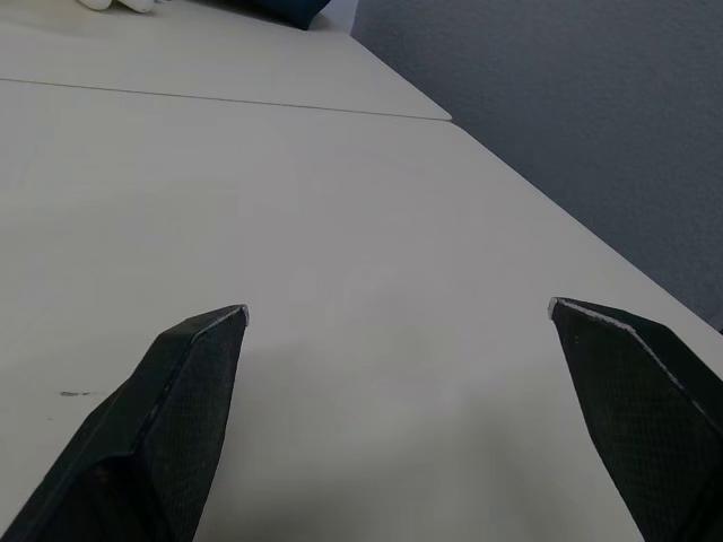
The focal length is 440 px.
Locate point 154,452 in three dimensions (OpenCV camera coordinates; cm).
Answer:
(-2.9, 2.5, 6.0)

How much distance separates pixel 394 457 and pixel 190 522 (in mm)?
54

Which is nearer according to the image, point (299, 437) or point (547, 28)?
point (299, 437)

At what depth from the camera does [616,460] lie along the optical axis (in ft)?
0.253

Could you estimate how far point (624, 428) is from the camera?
0.075 metres

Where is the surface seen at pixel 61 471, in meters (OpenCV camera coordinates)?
(-0.039, 0.026, 0.056)

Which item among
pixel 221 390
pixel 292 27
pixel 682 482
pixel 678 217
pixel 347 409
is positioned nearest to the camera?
pixel 682 482

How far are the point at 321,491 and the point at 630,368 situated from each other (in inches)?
2.64

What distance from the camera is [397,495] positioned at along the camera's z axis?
0.335 feet

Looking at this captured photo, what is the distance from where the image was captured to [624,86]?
39.1 centimetres

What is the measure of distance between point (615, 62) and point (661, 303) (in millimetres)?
270

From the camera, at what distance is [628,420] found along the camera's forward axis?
0.074 metres

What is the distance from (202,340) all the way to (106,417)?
0.020 m

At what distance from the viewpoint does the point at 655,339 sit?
71 mm

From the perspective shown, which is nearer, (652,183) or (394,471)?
(394,471)

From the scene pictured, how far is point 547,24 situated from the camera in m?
0.433

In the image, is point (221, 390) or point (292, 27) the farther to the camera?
point (292, 27)

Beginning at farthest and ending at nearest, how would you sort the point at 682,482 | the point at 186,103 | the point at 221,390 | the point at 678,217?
the point at 678,217
the point at 186,103
the point at 221,390
the point at 682,482

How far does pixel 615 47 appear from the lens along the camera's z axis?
0.391 m

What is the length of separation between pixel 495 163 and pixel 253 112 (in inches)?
7.25

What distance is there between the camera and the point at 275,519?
3.45 inches

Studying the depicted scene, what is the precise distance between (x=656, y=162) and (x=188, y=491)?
44.6 cm

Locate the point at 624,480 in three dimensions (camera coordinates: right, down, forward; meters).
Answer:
(0.045, 0.036, 0.074)
